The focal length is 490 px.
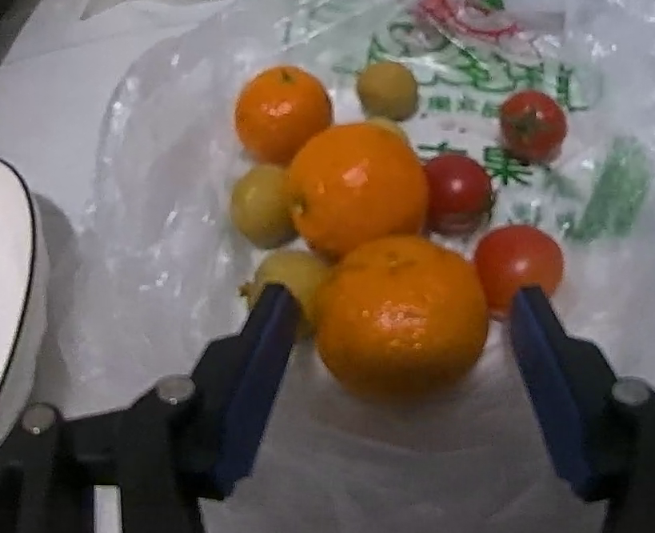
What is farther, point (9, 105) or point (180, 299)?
point (9, 105)

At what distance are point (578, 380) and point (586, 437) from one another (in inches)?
0.53

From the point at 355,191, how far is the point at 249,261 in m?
0.050

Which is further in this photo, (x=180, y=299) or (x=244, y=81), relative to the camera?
(x=244, y=81)

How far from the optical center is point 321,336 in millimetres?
119

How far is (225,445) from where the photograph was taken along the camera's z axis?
0.077 meters

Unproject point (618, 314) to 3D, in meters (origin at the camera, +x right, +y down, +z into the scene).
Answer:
(0.089, 0.019, 0.133)

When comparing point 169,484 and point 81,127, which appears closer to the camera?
point 169,484

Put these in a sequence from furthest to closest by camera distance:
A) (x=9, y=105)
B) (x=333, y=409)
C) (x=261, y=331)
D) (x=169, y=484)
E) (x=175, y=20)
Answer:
(x=175, y=20) → (x=9, y=105) → (x=333, y=409) → (x=261, y=331) → (x=169, y=484)

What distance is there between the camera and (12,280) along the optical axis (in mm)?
164

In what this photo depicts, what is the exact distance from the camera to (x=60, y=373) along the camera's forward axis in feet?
0.494

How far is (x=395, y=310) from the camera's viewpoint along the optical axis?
110mm

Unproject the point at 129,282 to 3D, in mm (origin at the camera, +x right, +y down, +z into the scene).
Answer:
(-60, 7, 140)

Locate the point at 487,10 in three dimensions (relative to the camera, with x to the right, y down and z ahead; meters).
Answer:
(0.077, -0.124, 0.206)

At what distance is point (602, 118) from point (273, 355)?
0.169m

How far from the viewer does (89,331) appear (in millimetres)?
151

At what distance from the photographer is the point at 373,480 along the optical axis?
0.400 ft

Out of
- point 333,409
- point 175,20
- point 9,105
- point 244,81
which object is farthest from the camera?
point 175,20

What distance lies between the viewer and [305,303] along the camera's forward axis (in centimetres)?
13.5

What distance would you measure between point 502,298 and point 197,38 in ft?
0.518

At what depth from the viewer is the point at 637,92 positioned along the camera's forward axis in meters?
0.170

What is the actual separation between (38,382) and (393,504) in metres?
0.122
